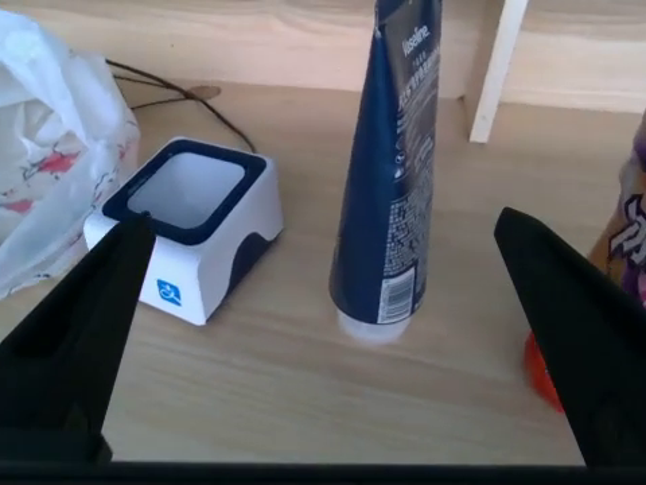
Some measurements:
1. Can you tell me which is farther away, the point at <166, 174> or the point at <532, 84>? Reply in plain English.
Between the point at <166, 174> and the point at <532, 84>, the one lying at greater depth is the point at <532, 84>.
2. From the viewpoint of this shot, is the point at <47, 379> under 0.13 metres away? Return a boolean.
true
3. What's the depth to the point at <450, 429>? Measure in m. Reply in plain English.
The camera is separated from the point at <450, 429> by 0.244 metres.
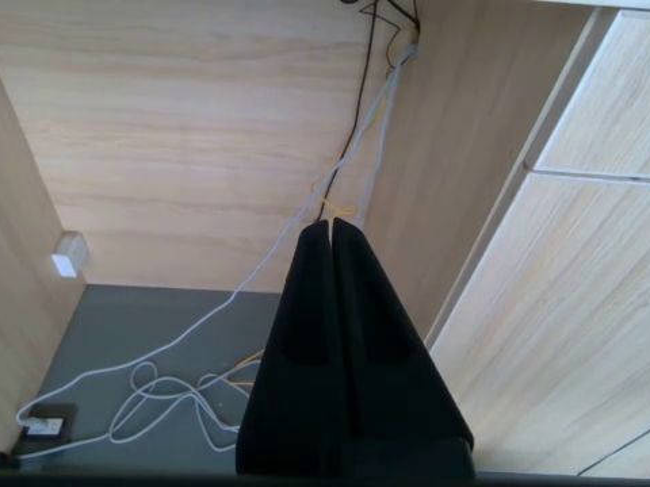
4. Can you tell me which is farther away, the point at <52, 183> or the point at <286, 53>? Reply in plain English.
Between the point at <52, 183> and the point at <286, 53>, the one lying at greater depth is the point at <52, 183>.
5. From the viewpoint of this shot, is the point at <104, 123> under 1.6 metres away? Return a boolean.
true
6. What's the depth to the point at <46, 180>? Measure in m. Reply in plain English.
The camera is separated from the point at <46, 180> by 0.961 metres.
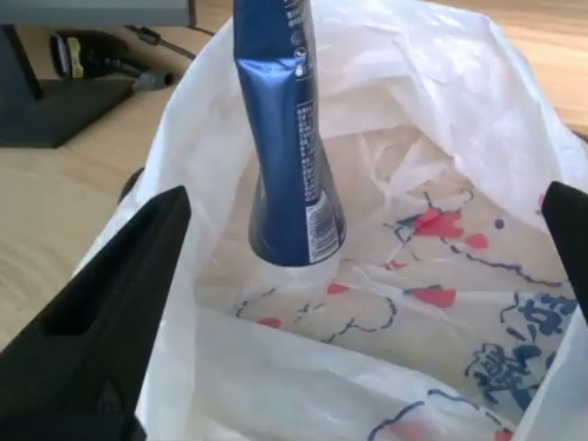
7. Can you tell me which is farther away, the point at <215, 153> or the point at <9, 7>? Reply in plain English.
Between the point at <215, 153> and the point at <9, 7>, the one lying at greater depth is the point at <9, 7>.
8. From the viewpoint of this shot, is the point at <218, 82> under 0.63 metres away? Return a boolean.
true
9. What's the depth to the point at <3, 182>? Measure in m. Reply in plain English.
The camera is separated from the point at <3, 182> by 0.426 metres.
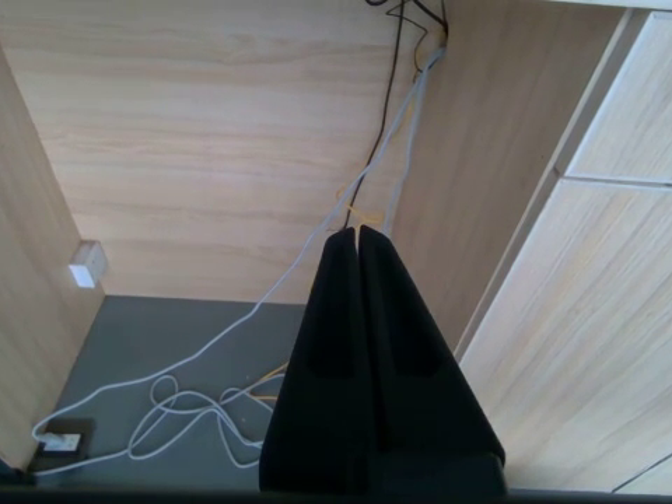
10. Can you tell me which is farther away, the point at <87, 69> or the point at <451, 314>? Reply in plain English.
Between the point at <87, 69> and the point at <451, 314>, the one lying at greater depth is the point at <87, 69>.
11. From the viewpoint of this shot, is the point at <557, 335> under 0.2 metres away? Return a boolean.
false
12. What's the depth to the point at <622, 478>? Measure in m. Reply in plain English.
The camera is separated from the point at <622, 478> by 0.787 metres.
